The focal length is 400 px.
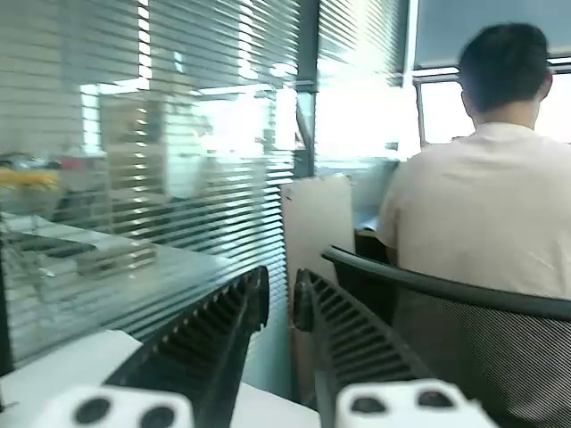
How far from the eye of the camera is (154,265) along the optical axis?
91.7 centimetres

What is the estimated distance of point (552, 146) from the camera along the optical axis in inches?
29.93

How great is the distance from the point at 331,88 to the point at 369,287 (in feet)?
3.214

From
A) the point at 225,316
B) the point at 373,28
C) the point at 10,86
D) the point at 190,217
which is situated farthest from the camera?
the point at 373,28

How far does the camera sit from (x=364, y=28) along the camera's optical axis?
161.6 cm

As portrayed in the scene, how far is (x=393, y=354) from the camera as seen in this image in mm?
91

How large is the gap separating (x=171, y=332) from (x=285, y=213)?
3.541 ft

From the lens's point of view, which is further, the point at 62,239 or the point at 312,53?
the point at 312,53

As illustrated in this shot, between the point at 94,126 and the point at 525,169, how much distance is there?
81.5 cm

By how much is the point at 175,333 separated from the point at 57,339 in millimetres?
807

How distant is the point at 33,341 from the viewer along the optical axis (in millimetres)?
725

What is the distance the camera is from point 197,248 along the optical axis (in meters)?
1.011

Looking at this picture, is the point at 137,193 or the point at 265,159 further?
the point at 265,159

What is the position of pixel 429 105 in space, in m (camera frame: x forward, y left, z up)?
(2.138, -0.715, 0.576)

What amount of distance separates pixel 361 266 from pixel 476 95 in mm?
486

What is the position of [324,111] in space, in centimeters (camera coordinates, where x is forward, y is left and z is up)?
(144.5, -10.7, 37.1)

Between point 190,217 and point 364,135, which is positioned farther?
point 364,135

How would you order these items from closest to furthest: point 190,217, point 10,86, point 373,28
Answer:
point 10,86 < point 190,217 < point 373,28

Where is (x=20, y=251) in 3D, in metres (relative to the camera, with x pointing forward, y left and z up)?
(0.696, 0.473, -0.065)

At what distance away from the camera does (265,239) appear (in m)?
1.216

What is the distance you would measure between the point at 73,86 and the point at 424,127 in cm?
182.4

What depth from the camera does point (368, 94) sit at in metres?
1.725

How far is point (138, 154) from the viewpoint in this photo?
0.856 m
